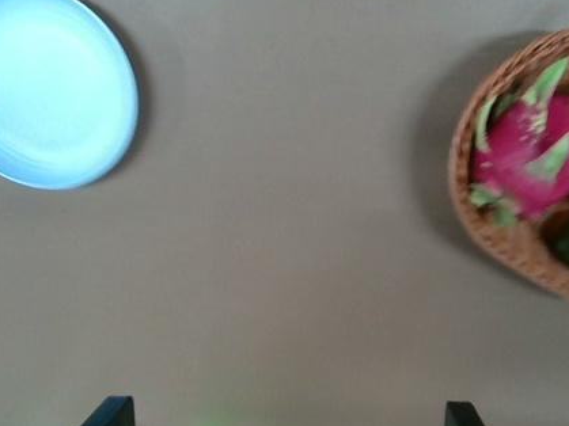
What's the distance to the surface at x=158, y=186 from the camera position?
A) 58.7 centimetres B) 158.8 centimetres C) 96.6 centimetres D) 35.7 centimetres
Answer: A) 58.7 centimetres
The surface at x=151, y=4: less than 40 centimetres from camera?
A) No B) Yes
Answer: A) No
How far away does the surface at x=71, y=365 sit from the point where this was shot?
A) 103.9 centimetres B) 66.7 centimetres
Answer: B) 66.7 centimetres
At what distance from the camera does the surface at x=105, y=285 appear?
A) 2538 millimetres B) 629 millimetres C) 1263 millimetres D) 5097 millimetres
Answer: B) 629 millimetres
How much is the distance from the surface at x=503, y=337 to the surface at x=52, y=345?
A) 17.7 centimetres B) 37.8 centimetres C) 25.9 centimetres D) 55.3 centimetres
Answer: D) 55.3 centimetres
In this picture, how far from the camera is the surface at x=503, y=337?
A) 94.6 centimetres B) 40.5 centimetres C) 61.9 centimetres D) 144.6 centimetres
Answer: C) 61.9 centimetres
